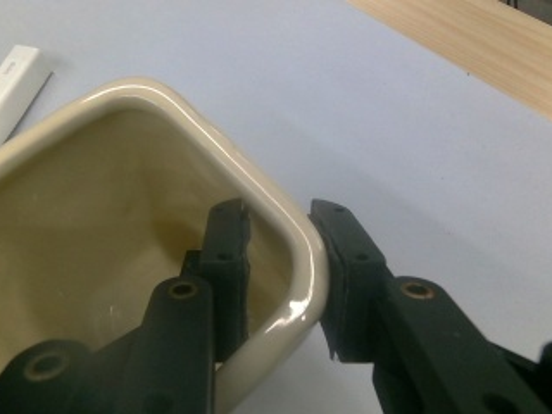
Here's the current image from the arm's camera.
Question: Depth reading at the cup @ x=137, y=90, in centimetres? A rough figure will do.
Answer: 10 centimetres.

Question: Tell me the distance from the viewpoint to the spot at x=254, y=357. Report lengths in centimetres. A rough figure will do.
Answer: 7 centimetres.

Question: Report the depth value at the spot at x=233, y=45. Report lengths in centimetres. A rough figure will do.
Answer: 25 centimetres.

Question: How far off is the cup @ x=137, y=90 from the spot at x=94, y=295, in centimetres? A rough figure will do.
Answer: 10 centimetres.

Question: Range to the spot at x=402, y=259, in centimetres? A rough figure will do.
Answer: 19 centimetres.

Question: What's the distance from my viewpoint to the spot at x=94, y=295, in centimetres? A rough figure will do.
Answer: 16 centimetres.

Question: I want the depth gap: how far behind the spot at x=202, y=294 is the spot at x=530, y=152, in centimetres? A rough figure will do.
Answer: 15 centimetres.

